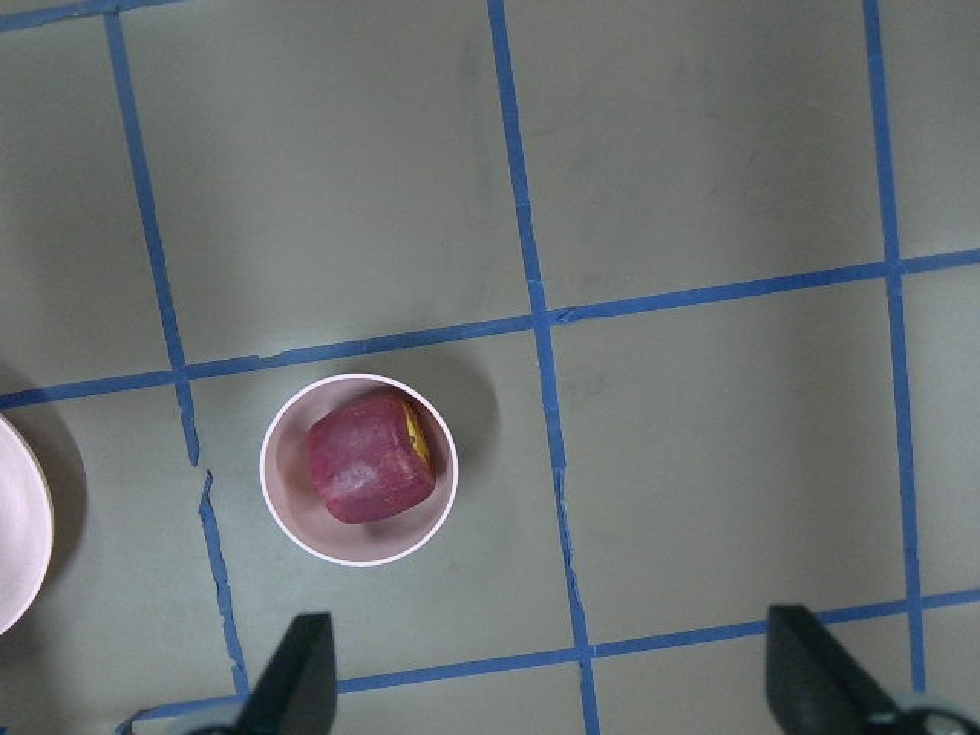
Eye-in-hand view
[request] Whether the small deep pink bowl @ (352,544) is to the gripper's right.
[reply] no
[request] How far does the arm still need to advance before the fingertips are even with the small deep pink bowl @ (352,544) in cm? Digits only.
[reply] 28
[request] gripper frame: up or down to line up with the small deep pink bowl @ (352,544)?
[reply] down
